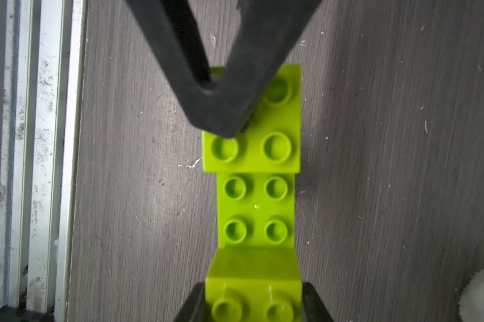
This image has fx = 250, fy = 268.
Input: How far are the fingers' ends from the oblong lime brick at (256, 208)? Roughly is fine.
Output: roughly 3 centimetres
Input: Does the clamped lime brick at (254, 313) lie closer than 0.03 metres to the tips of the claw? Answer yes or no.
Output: yes
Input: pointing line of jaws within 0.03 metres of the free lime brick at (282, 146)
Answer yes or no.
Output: no
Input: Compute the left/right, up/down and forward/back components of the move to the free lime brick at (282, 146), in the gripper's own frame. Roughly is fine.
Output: right 1 centimetre; up 6 centimetres; forward 1 centimetre
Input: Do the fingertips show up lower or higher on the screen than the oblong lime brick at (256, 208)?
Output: lower
